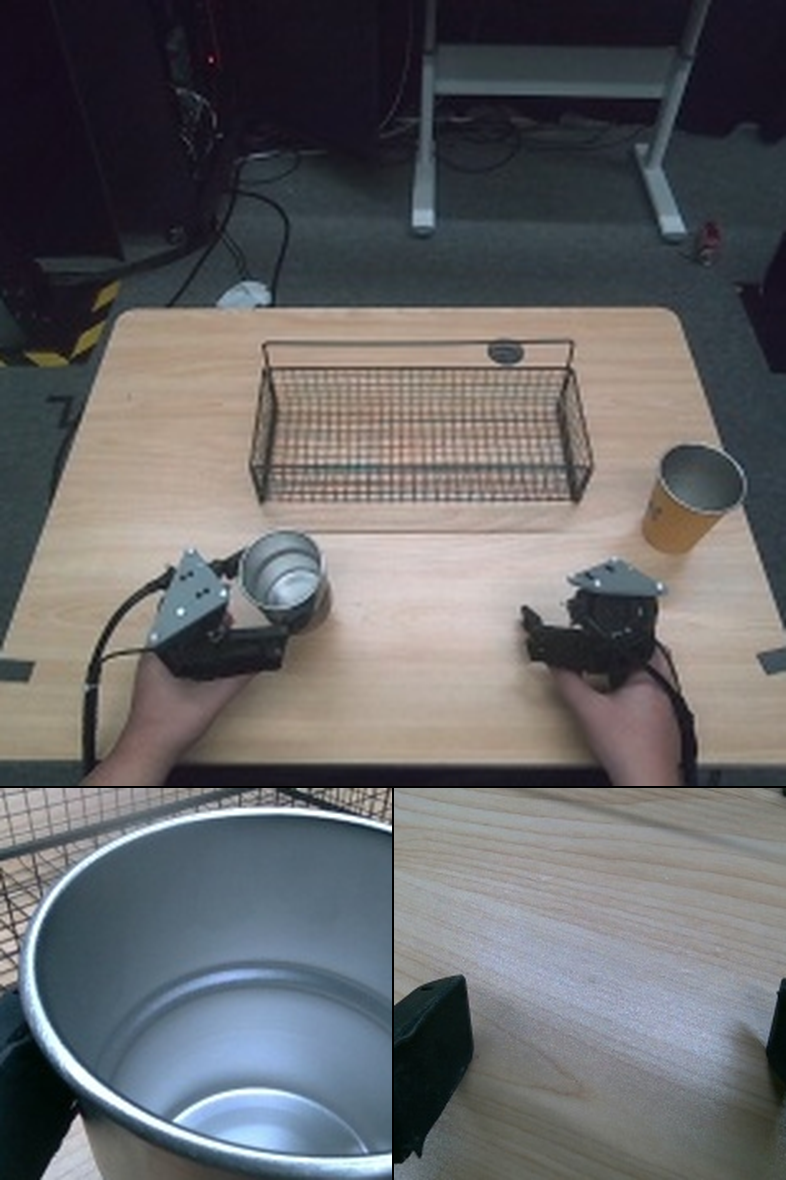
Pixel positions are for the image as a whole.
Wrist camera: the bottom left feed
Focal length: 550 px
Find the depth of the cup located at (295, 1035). 125 millimetres
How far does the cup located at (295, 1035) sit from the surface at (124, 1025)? 42 millimetres
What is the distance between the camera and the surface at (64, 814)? 421 millimetres
